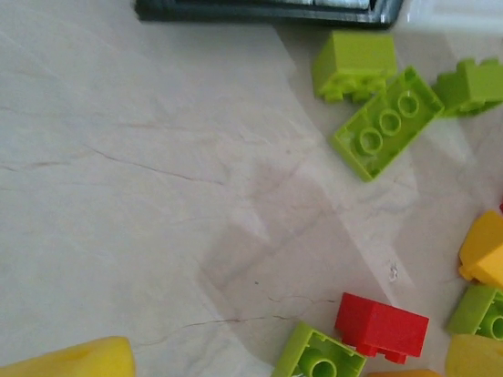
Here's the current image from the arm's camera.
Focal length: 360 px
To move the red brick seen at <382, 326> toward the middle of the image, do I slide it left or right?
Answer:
Left.
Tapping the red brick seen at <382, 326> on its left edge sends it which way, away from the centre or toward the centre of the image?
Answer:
Away from the centre.
